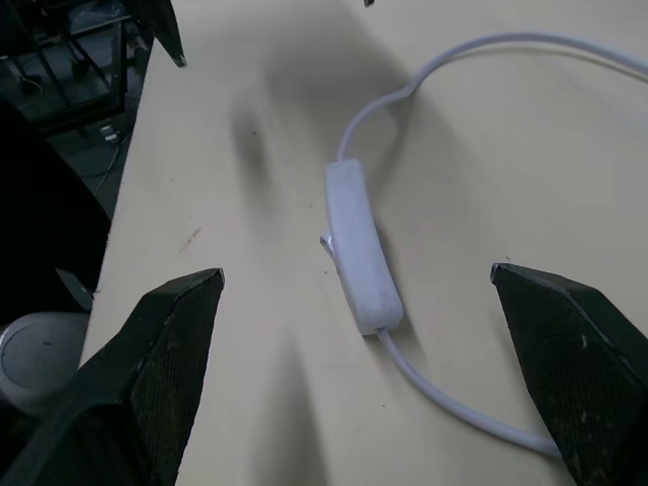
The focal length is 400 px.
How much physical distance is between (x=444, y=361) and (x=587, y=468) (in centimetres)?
6.3

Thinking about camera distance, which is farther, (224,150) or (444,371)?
(224,150)

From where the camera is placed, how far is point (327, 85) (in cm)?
23.4

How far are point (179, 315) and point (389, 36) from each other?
246 millimetres

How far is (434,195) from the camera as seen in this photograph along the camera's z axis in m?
0.174

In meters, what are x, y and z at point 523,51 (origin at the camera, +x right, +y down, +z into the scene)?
(0.118, -0.110, 0.228)

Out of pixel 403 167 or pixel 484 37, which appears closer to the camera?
pixel 403 167

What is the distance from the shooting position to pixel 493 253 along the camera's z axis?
0.152 m

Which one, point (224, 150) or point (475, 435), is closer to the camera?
point (475, 435)

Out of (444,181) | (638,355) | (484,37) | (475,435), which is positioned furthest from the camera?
(484,37)

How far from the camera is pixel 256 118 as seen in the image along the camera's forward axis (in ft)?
0.742

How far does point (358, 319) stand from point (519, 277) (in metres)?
0.050

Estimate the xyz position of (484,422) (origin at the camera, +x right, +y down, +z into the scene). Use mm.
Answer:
(48, 53, 116)

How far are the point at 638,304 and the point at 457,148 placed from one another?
0.096m

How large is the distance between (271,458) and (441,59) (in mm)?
224

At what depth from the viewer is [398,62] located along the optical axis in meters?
0.237

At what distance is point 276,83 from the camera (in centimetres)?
24.4

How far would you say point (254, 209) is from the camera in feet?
0.609

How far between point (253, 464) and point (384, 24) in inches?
10.54

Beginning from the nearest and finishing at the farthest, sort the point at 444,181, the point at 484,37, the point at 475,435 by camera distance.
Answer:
the point at 475,435 → the point at 444,181 → the point at 484,37

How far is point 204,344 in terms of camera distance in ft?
0.287

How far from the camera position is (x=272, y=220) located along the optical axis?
18.0 cm

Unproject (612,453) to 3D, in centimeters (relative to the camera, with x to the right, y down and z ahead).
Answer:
(4.6, 3.3, 6.2)
